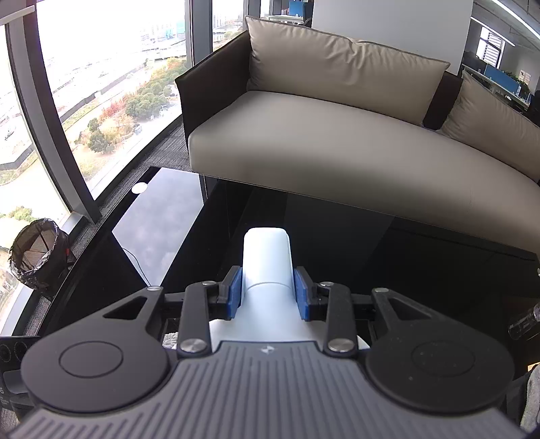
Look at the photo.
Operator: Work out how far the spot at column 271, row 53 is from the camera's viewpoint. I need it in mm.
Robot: 1040 millimetres.
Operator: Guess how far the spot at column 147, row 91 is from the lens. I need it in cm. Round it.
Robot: 152 centimetres.
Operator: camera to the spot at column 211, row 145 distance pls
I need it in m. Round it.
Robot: 0.84 metres.
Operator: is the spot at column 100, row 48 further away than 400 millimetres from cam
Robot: Yes.
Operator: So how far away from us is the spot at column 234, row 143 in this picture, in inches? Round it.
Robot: 33 inches.
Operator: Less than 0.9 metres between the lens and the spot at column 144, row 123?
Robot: No.
